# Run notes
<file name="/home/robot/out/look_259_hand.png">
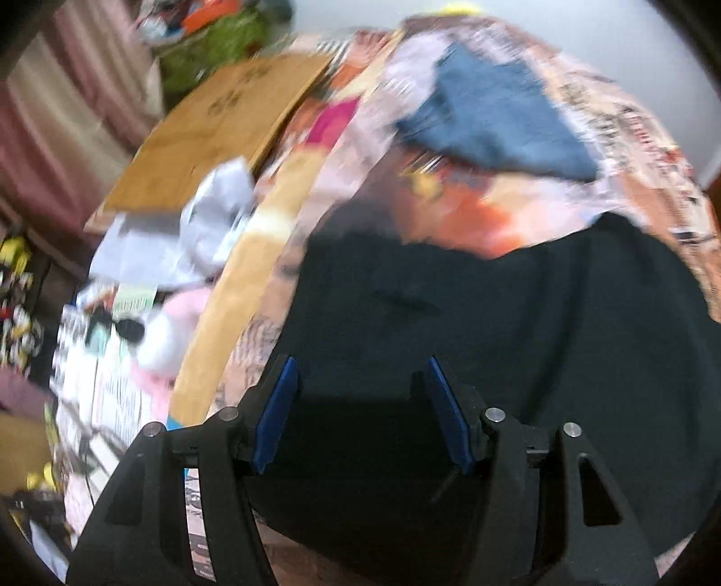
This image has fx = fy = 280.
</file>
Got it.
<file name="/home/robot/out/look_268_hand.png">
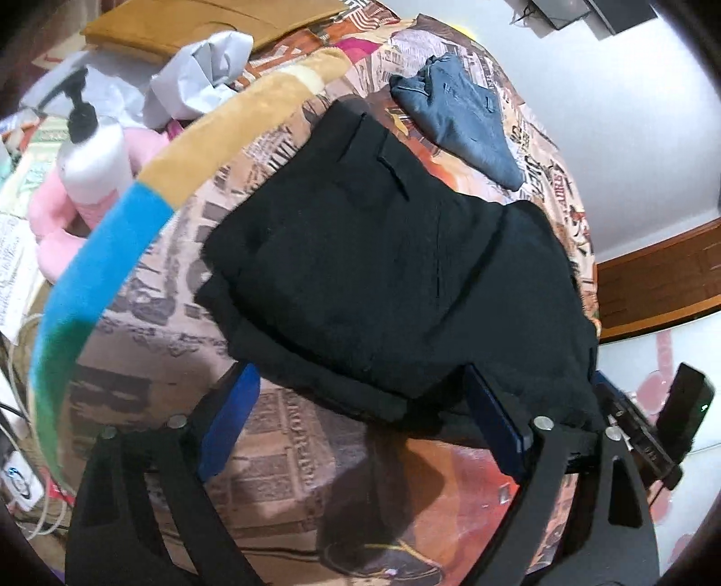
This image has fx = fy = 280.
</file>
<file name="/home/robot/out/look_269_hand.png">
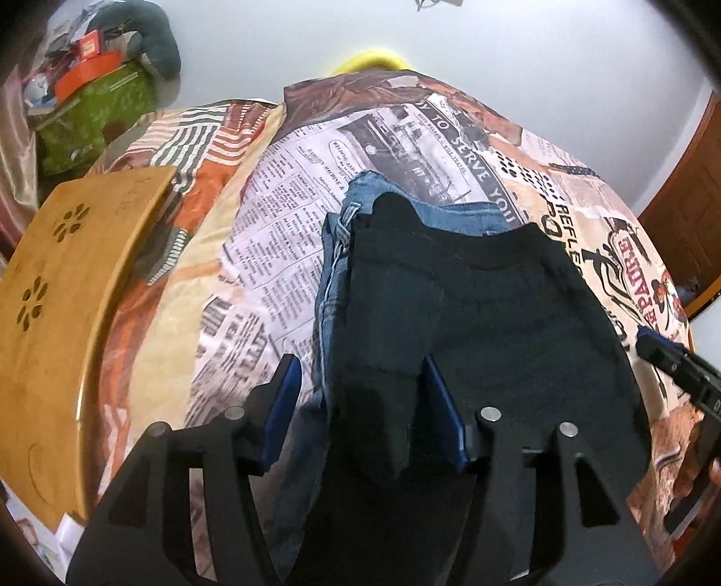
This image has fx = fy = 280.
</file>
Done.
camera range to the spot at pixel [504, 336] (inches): 5.6
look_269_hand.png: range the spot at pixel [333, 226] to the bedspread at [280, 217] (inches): 2.1
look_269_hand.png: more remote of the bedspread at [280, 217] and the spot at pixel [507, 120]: spot at pixel [507, 120]
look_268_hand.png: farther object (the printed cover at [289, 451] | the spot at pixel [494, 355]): spot at pixel [494, 355]
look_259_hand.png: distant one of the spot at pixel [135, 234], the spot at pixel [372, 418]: spot at pixel [135, 234]
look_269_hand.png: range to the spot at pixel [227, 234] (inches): 8.9
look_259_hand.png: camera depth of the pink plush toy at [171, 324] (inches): 9.0
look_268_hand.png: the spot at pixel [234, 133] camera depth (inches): 4.6
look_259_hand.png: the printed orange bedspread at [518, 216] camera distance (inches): 8.3
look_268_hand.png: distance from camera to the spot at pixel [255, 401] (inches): 3.9
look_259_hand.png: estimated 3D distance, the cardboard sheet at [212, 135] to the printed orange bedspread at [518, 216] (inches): 17.6
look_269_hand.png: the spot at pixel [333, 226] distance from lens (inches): 8.2
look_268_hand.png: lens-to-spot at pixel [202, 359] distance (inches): 3.7
